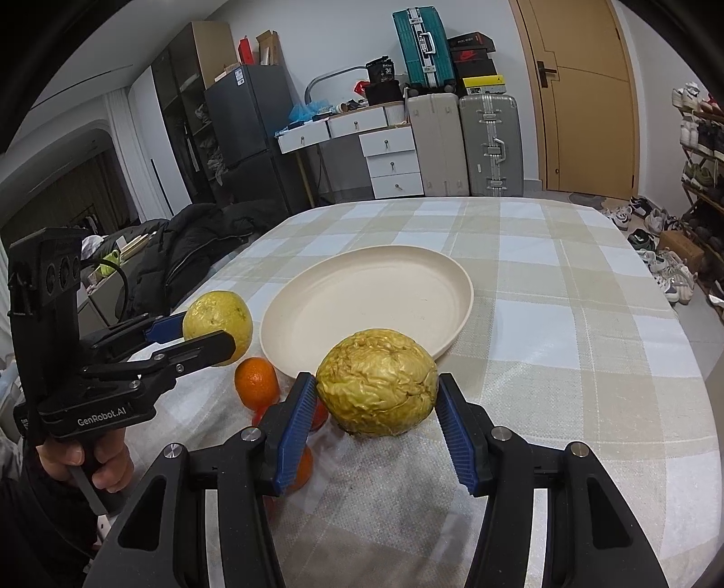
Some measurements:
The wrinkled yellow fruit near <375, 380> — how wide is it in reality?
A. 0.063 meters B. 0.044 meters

B

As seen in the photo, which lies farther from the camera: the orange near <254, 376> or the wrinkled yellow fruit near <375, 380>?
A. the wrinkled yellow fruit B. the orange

B

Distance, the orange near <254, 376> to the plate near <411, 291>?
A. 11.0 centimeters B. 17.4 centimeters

B

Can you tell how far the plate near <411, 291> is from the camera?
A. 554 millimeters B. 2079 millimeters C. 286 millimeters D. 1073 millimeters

C

